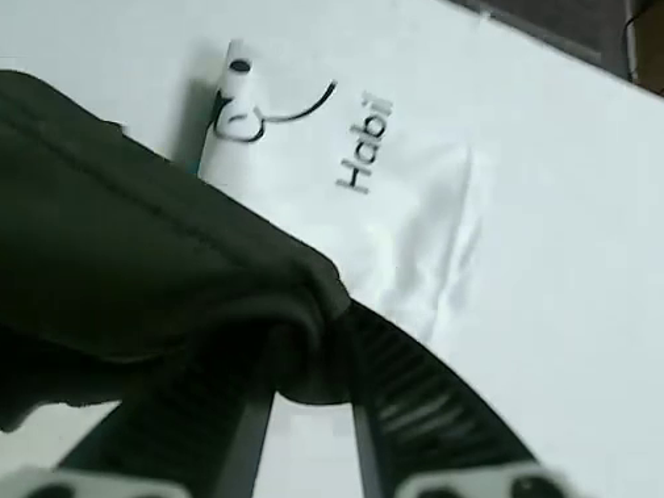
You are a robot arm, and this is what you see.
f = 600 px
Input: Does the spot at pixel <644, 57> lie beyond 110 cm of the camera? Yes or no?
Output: yes
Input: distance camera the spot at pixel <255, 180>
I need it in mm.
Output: About 293 mm.
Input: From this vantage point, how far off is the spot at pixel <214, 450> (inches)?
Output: Approximately 3.5 in.
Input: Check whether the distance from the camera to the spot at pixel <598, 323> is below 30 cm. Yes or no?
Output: no
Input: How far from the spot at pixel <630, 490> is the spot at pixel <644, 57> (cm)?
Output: Around 168.3 cm.
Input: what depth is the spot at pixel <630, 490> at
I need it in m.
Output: It's 0.381 m away.
